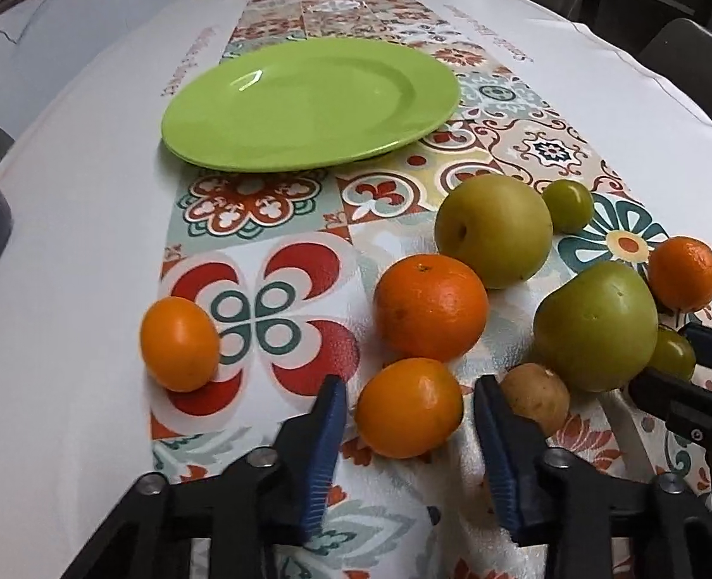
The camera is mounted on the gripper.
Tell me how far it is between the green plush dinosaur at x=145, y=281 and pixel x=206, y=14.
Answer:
I can't spot any green plush dinosaur.
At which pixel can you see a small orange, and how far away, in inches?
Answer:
x=409, y=407, 4.4 inches
